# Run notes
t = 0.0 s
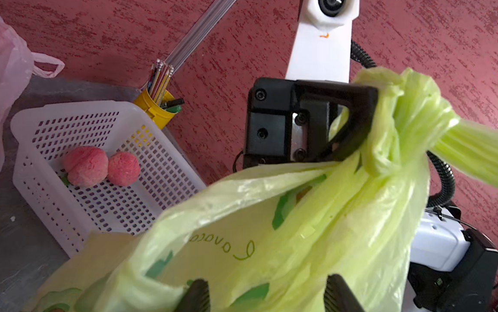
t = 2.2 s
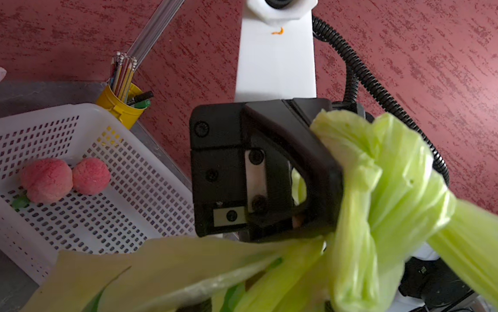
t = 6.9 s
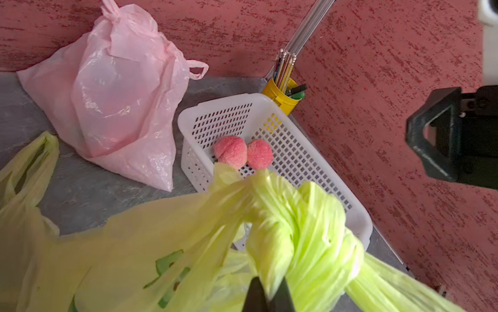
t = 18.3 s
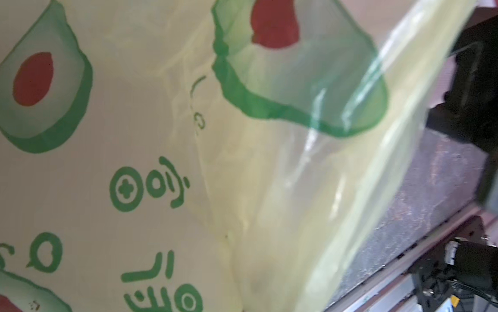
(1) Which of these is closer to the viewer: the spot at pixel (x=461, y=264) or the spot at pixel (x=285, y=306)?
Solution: spot at pixel (x=285, y=306)
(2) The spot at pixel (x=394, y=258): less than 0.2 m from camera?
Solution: no
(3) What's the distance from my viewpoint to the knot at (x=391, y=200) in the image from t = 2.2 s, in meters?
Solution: 0.075
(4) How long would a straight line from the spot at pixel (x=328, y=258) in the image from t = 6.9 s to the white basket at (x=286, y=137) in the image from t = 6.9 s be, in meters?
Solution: 0.540
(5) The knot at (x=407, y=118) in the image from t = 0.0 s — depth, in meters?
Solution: 0.110
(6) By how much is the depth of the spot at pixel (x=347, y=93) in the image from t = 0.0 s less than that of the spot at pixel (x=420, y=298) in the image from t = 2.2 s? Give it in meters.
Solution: 0.243
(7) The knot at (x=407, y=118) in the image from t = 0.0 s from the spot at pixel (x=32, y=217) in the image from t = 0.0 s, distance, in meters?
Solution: 0.508
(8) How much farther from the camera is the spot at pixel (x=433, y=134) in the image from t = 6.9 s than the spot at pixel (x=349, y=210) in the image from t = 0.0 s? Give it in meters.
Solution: 0.093
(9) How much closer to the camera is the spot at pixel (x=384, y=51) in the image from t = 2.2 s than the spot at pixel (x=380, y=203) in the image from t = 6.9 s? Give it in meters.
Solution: 0.147
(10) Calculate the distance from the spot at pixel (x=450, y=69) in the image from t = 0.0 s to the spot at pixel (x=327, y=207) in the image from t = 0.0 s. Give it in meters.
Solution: 0.739
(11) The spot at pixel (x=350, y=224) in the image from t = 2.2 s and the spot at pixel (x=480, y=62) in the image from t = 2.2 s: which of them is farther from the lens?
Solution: spot at pixel (x=480, y=62) in the image from t = 2.2 s
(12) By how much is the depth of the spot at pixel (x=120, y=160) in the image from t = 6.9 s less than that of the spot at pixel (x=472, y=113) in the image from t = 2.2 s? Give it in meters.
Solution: 0.220
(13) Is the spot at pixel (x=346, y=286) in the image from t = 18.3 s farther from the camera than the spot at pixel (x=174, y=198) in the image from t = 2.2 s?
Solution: no
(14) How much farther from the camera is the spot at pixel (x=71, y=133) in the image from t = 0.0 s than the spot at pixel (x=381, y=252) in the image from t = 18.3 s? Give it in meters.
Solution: 0.115
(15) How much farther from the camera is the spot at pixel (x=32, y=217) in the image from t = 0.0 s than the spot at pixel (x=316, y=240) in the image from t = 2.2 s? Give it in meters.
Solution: 0.350
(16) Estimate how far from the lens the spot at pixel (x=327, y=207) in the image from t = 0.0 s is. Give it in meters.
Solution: 0.113
